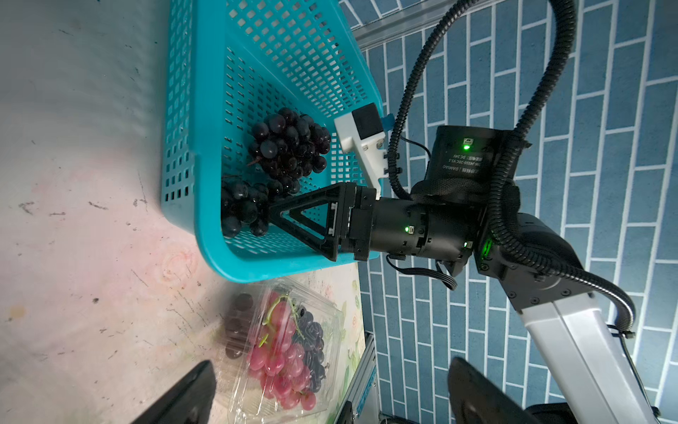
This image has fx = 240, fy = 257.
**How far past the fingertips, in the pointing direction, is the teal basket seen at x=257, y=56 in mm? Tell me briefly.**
It's 276 mm.

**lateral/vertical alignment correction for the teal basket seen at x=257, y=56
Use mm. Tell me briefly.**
I'd say 89 mm to the left and 129 mm up.

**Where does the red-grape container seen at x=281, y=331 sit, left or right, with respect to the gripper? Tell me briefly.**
Confirmed: left.

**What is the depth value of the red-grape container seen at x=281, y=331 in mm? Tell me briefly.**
234 mm from the camera.

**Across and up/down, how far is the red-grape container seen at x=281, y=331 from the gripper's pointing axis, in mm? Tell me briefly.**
Shift 50 mm to the left and 105 mm down.

